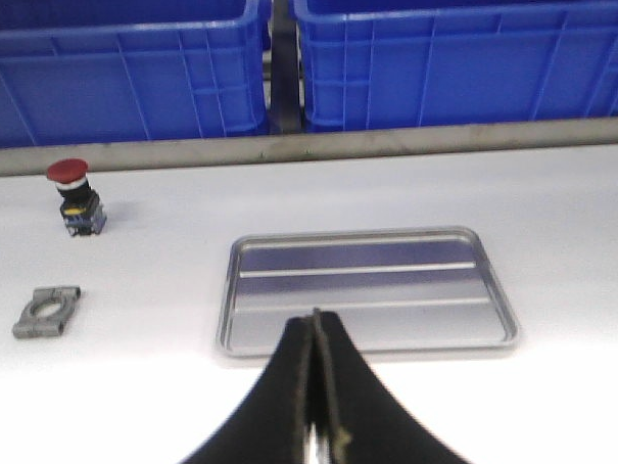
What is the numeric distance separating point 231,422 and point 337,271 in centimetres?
38.9

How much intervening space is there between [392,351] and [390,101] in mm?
321

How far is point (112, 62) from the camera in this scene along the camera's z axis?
539mm

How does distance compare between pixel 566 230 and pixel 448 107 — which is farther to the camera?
pixel 448 107

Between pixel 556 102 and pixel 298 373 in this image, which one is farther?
pixel 556 102

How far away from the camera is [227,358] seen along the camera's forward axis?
0.394m

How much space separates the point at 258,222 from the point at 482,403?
276 millimetres

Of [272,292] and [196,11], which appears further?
[196,11]

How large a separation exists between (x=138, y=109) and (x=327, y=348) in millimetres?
553

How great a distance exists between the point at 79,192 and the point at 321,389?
0.470m

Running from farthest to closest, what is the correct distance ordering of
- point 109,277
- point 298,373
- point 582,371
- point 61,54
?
point 61,54
point 109,277
point 582,371
point 298,373

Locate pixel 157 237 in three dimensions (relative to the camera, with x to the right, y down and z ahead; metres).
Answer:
(-0.155, 0.006, 0.516)

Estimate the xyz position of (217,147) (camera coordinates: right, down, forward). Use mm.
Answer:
(-113, -104, 617)

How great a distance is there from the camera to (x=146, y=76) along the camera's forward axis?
0.552 metres

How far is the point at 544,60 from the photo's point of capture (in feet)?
1.829

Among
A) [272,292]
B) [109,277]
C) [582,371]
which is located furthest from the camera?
[109,277]

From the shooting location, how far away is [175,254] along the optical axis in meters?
0.495

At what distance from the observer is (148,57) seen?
0.536 metres

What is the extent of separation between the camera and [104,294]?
17.93 inches

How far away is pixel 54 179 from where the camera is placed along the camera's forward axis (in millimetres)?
477

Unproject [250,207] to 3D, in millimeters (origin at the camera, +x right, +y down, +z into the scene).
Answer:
(-64, -26, 551)

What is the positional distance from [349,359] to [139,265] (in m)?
0.428

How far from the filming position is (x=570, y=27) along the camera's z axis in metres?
0.526
